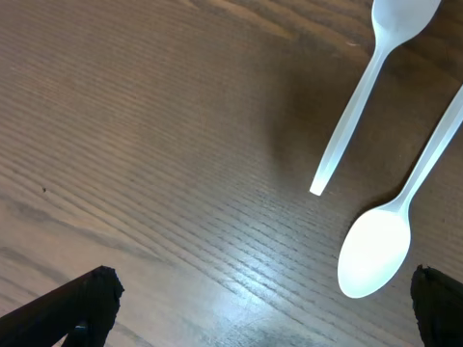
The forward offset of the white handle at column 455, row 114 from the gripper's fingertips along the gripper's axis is 12.1 cm.
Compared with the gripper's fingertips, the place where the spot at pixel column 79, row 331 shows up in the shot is lower.
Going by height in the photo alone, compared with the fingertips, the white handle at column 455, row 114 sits higher.
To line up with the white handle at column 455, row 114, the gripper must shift right.
